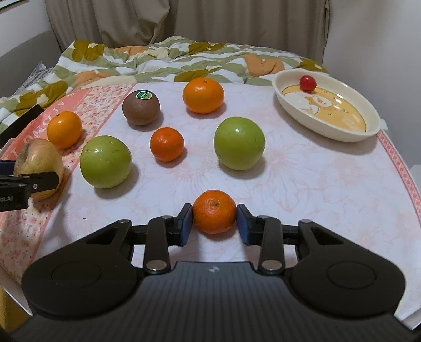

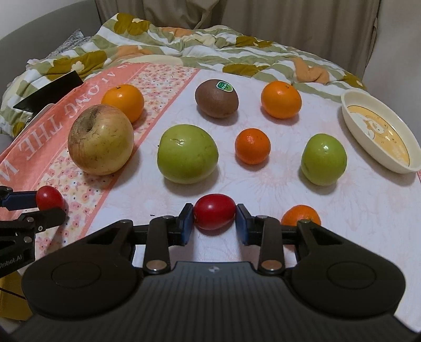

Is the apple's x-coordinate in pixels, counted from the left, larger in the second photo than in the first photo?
yes
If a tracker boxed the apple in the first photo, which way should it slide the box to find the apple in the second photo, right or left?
right
